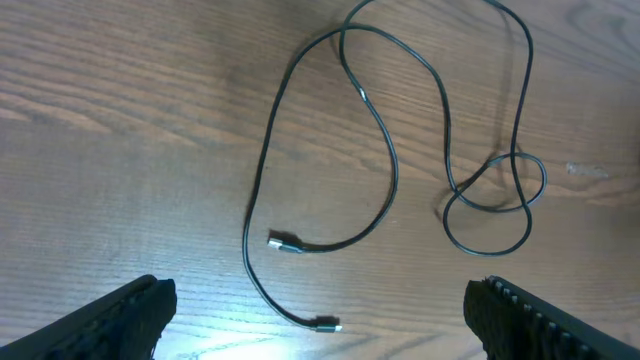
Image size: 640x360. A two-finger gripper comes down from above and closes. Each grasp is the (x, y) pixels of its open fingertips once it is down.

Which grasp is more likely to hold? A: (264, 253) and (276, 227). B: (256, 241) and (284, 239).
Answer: A

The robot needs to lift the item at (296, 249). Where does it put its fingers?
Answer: [[292, 264], [300, 234]]

